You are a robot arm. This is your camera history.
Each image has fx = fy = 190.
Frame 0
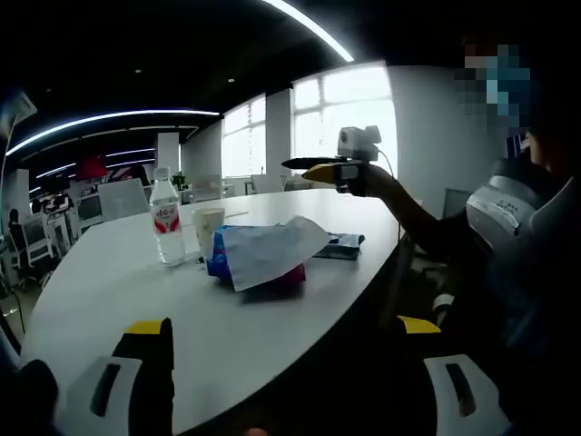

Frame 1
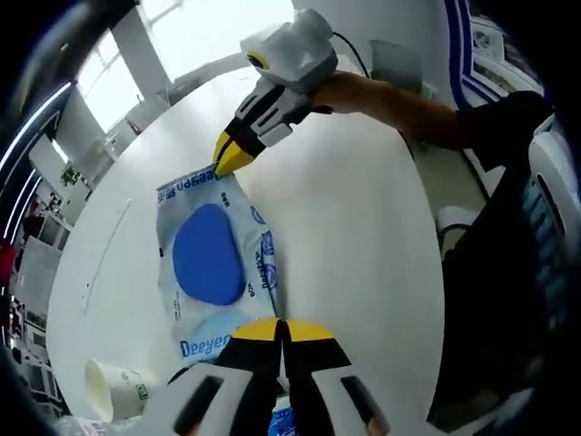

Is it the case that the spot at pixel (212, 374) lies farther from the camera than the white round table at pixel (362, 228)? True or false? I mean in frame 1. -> False
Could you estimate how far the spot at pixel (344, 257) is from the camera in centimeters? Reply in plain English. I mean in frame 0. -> Measured from the camera, the spot at pixel (344, 257) is 34.3 cm away.
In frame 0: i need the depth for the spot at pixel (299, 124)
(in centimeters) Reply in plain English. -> The distance from the camera to the spot at pixel (299, 124) is 311.7 cm.
